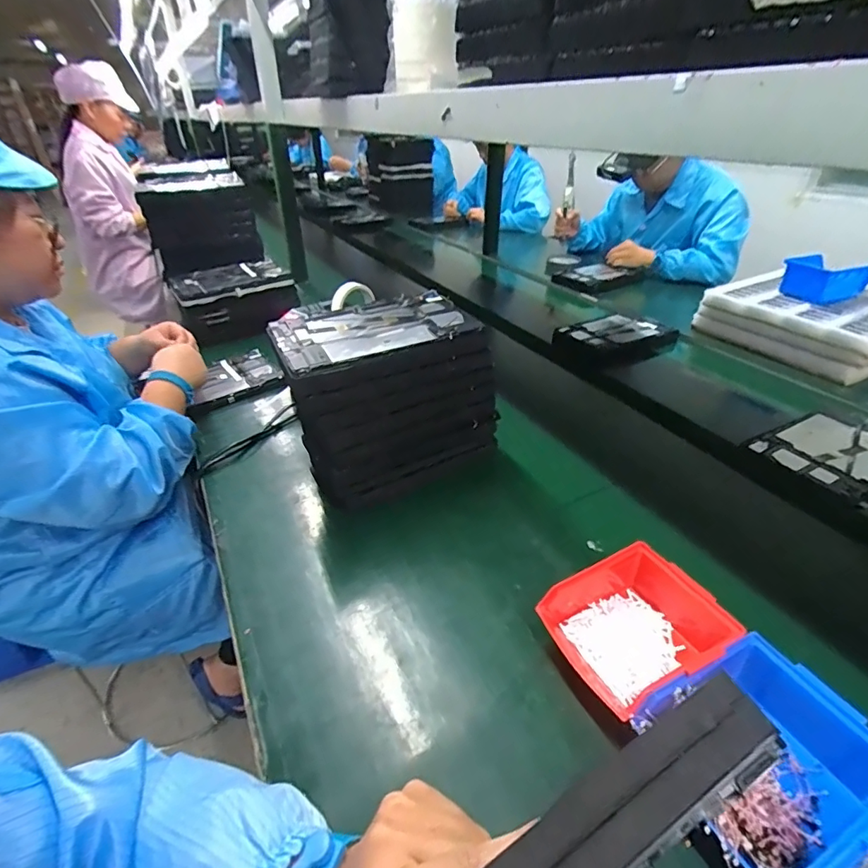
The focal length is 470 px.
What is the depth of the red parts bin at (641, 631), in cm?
44.4
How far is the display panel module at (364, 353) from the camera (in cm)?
61.2
